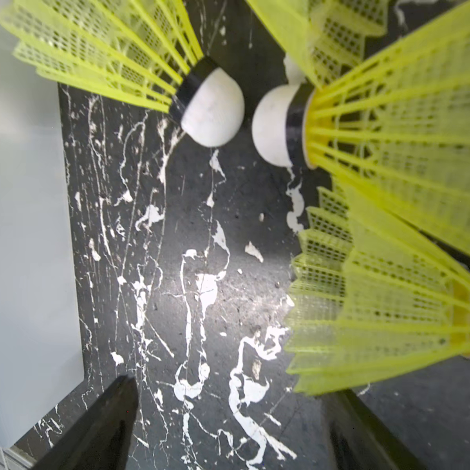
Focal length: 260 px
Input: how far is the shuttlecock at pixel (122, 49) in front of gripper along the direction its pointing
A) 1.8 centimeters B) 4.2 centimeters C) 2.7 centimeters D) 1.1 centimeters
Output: B)
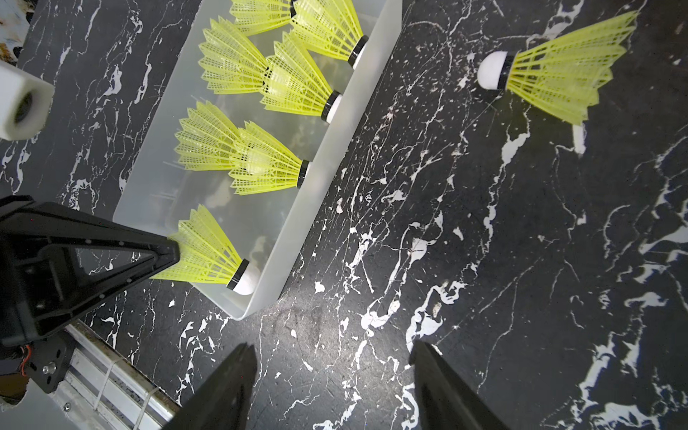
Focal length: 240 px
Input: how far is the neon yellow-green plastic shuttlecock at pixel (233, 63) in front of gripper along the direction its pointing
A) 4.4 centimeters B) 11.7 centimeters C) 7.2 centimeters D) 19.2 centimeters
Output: D)
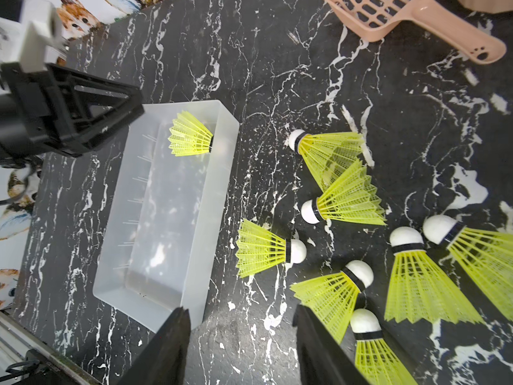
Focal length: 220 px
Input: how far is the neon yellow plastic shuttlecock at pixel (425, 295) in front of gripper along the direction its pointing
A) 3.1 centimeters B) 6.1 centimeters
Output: B)
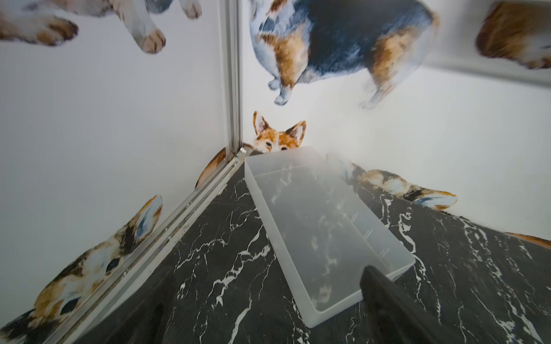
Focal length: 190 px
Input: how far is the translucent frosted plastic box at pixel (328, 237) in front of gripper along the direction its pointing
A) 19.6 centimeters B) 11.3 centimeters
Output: A)
